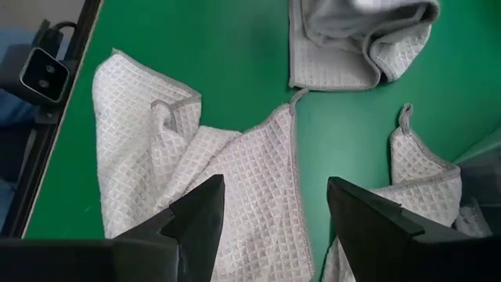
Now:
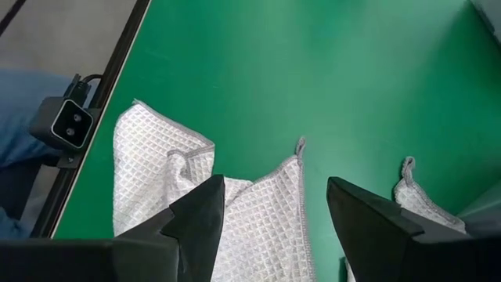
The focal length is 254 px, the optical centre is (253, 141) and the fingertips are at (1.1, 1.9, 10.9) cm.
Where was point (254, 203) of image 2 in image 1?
[243, 153]
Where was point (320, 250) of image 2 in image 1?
[311, 198]
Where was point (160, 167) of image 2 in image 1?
[145, 120]
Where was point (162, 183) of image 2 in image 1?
[147, 136]
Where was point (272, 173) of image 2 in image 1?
[263, 123]
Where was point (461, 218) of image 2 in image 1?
[457, 164]
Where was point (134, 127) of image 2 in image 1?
[114, 78]
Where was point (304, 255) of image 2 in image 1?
[295, 205]
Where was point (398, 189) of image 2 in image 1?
[394, 137]
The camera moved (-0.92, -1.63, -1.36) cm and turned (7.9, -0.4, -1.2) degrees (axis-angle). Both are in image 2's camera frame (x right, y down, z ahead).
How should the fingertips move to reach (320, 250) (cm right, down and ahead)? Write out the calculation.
Same point in image 1: (311, 198)
Lens distortion: small
With the camera's turn undone = (311, 198) rotated by (-7.9, 0.4, 1.2) degrees = (314, 238)
Shift in y = 238 - 250 = -12 px
Pixels from centre = 238 - 141 = 97 px
Depth = (focal length * move down - pixels from centre * move ahead) / shift = (254 * (-1.63) - 97 * (-1.36)) / (-12) = (-414.02 - (-131.92)) / (-12) = -282.1 / (-12) = 23.5 cm
Right of the camera = (x - centre x) * depth / focal length = (320 - 253) * 23.5 / 254 = 6.2 cm
Down from the camera = (y - centre y) * depth / focal length = (250 - 141) * 23.5 / 254 = 10.1 cm
Offset = (right, down, depth) - fingertips = (6.2, 10.1, 23.5) - (1.1, 1.9, 10.9) = (5.1, 8.2, 12.6) cm
Between the fingers? no
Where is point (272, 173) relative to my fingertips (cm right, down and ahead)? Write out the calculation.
Same point in image 1: (263, 123)
Lens distortion: small
With the camera's turn undone = (263, 123) rotated by (-7.9, 0.4, 1.2) degrees = (265, 158)
Shift in y = 158 - 173 = -15 px
Pixels from centre = 158 - 141 = 17 px
Depth = (focal length * move down - pixels from centre * move ahead) / shift = (254 * (-1.63) - 17 * (-1.36)) / (-15) = (-414.02 - (-23.12)) / (-15) = -390.9 / (-15) = 26.1 cm
Right of the camera = (x - centre x) * depth / focal length = (272 - 253) * 26.1 / 254 = 2.0 cm
Down from the camera = (y - centre y) * depth / focal length = (173 - 141) * 26.1 / 254 = 3.3 cm
Offset = (right, down, depth) - fingertips = (2.0, 3.3, 26.1) - (1.1, 1.9, 10.9) = (0.9, 1.4, 15.2) cm
Between the fingers? no
